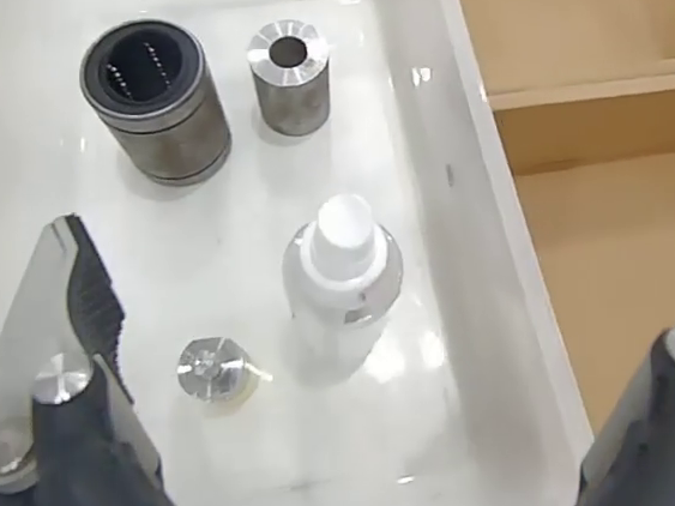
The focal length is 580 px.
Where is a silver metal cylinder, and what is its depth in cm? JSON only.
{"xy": [144, 77], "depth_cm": 26.9}
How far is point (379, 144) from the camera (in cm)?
31.3
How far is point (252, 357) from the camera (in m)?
0.265
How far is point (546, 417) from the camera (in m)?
0.181
